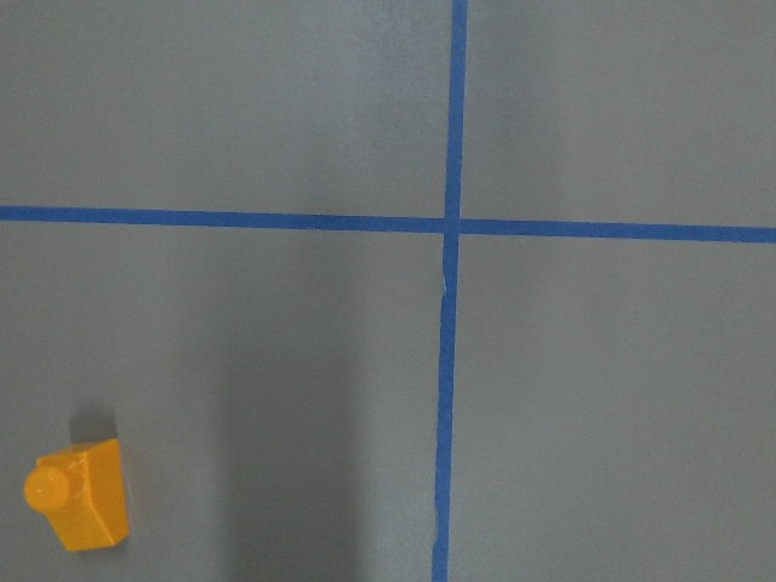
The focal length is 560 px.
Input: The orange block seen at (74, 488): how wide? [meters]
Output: around 0.056 meters
